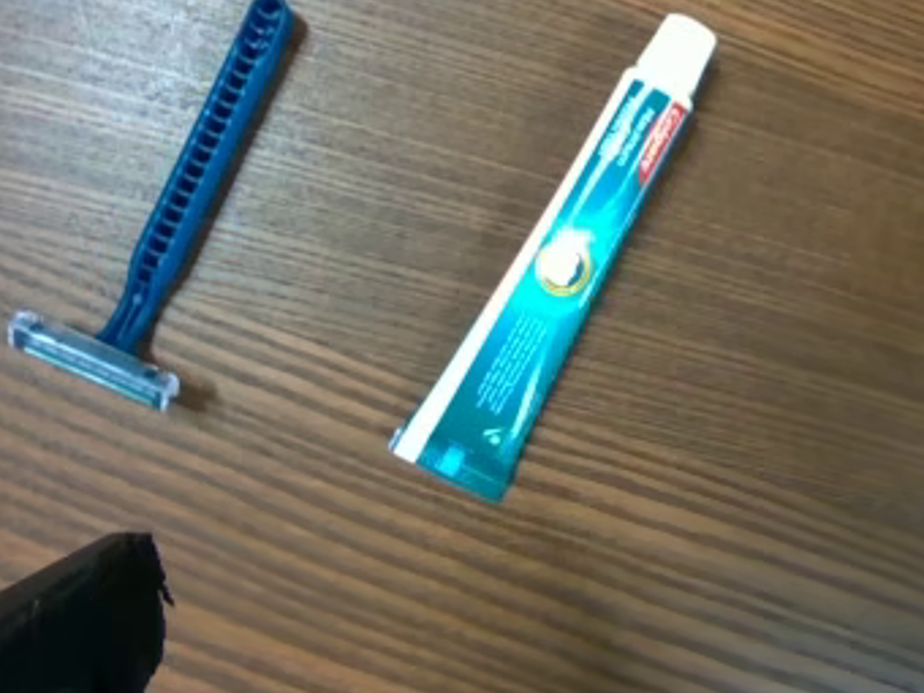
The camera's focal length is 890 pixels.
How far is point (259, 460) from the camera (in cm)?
24.5
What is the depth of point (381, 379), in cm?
24.9
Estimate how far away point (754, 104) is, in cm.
26.3
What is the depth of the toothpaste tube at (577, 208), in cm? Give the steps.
Actual size ≈ 14.3 cm
Edge pixels: (443, 477), (674, 15)
Size in pixels = sqrt((674 - 443)^2 + (477 - 15)^2) = 517 px
Depth = focal length * actual size / size in pixels = 890 * 14.3 / 517 = 24.6 cm
